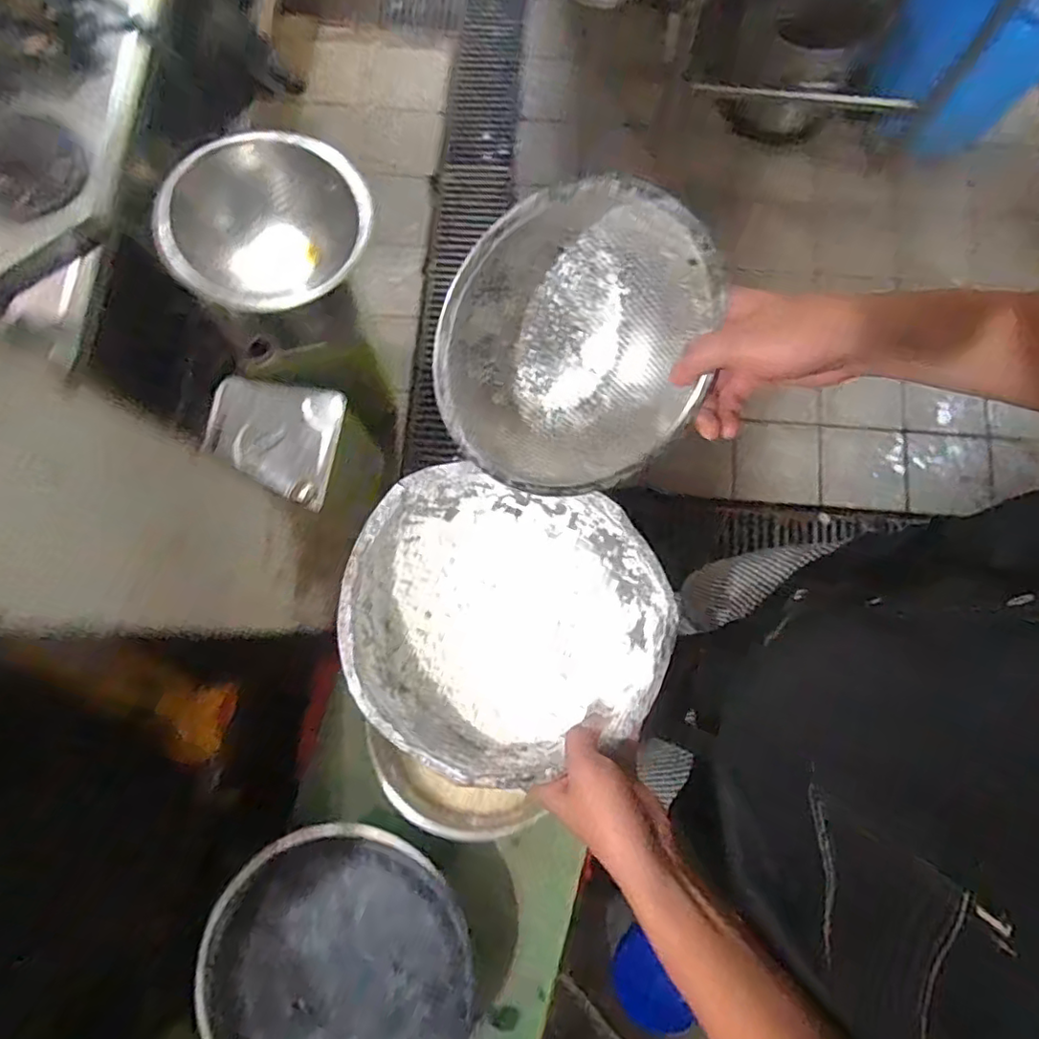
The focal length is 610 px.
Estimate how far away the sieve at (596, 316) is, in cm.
40.5
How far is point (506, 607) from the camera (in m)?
0.474
